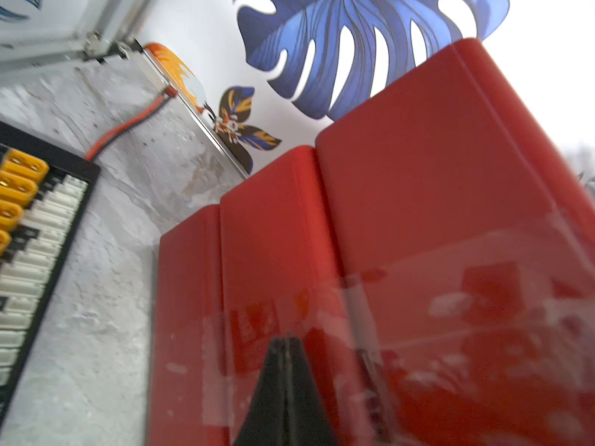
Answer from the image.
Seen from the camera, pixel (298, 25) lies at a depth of 250 mm.
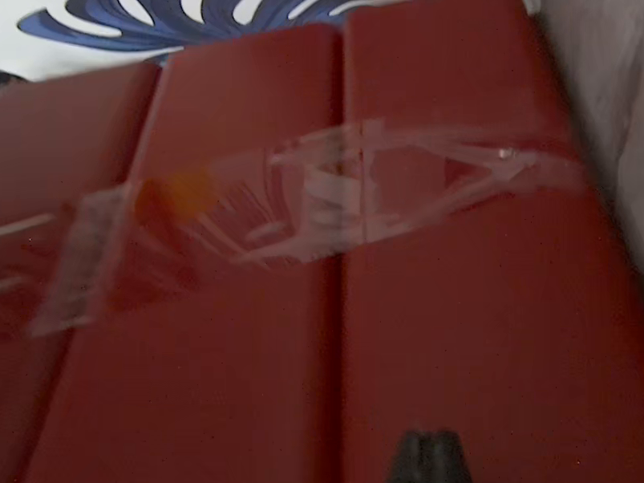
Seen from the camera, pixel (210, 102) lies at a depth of 177 mm.
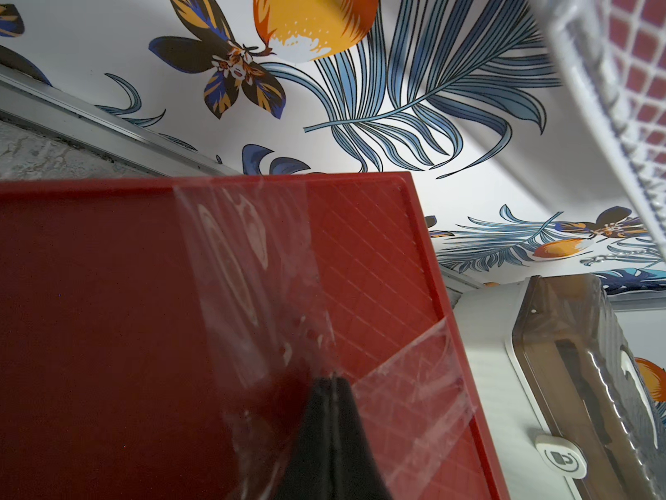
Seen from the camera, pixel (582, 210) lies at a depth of 361 mm.
